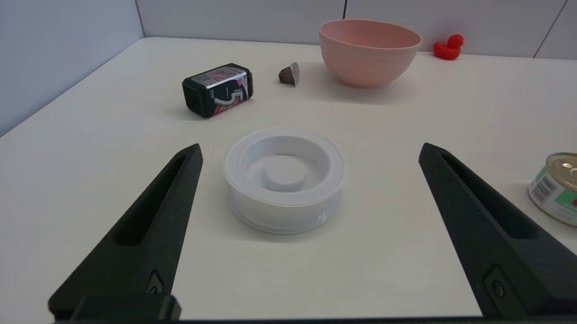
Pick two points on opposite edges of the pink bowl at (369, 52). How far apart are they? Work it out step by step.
True span ≈ 12.8 cm
Edges: (321, 52), (415, 55)
Span in the image = √((415 − 321)² + (55 − 52)²) = 94 px
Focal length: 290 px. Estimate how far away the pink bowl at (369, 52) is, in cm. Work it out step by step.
Depth = focal length × true span ÷ span in the image = 290 × 12.8 ÷ 94 = 39.5 cm
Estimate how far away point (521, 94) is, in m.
0.453
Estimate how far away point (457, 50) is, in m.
0.552
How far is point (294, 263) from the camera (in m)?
0.210
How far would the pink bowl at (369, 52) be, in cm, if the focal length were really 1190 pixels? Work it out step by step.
Depth = focal length × true span ÷ span in the image = 1190 × 12.8 ÷ 94 = 162.0 cm
